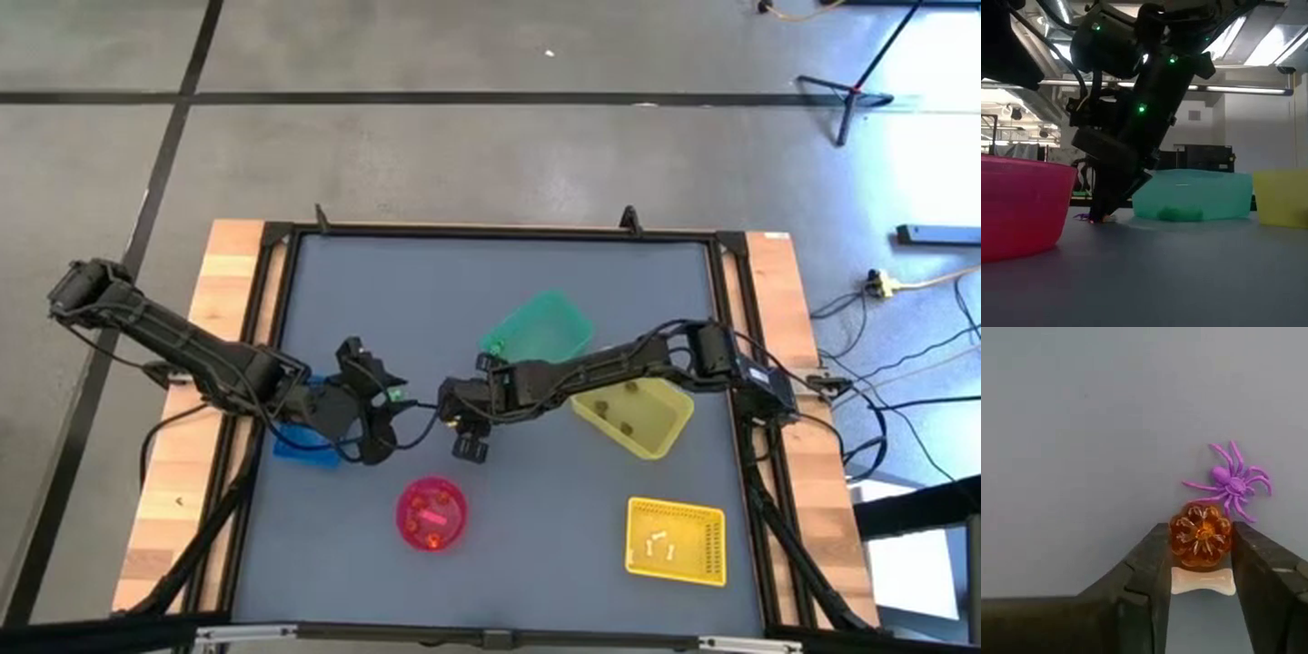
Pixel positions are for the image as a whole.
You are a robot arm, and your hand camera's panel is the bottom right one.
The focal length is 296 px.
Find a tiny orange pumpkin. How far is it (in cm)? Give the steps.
Location: (1201, 532)
Edges: (1200, 502), (1200, 571)
Size in the image = 571 - 502 = 69 px
Real size ≈ 2.4 cm
Depth = focal length * real size / size in the image = 296 * 2.4 / 69 = 10.3 cm
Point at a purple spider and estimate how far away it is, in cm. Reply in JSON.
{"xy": [1233, 482], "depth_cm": 11.0}
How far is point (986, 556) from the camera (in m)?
0.104
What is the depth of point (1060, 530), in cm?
10.6
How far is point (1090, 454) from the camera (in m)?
0.109
